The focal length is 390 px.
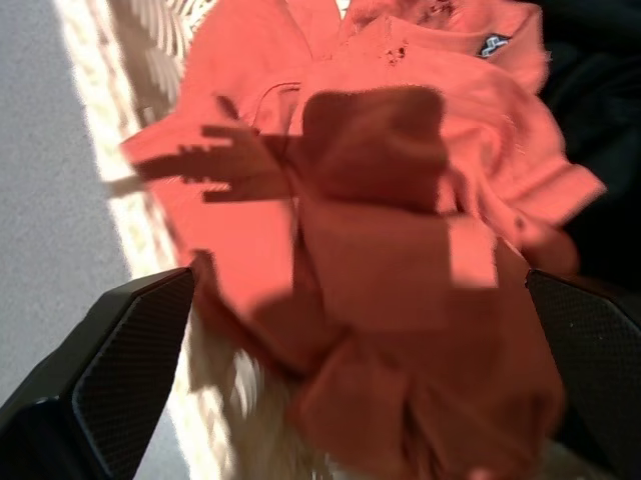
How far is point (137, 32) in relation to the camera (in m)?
0.130

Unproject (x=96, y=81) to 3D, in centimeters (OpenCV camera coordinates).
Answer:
(-7.0, -5.1, 12.2)

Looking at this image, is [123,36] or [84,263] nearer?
[123,36]

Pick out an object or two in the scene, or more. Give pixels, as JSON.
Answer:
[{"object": "orange-red garment", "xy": [380, 200]}]

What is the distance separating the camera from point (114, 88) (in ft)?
0.403

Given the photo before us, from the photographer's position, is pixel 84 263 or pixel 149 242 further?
pixel 84 263

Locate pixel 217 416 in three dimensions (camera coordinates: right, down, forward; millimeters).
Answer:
(-35, 60, 135)

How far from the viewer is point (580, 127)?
17.7 cm

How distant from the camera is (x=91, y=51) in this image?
12.1cm

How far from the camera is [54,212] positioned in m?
0.535

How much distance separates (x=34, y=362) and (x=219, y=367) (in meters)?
0.569

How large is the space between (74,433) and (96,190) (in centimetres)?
54.5

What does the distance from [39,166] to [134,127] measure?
20.62 inches

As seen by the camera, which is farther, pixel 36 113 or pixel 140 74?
pixel 36 113

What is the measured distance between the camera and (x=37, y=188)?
53.4 centimetres

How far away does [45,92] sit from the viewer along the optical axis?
0.522m

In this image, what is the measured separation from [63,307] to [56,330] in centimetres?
3.6

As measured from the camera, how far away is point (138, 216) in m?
0.126
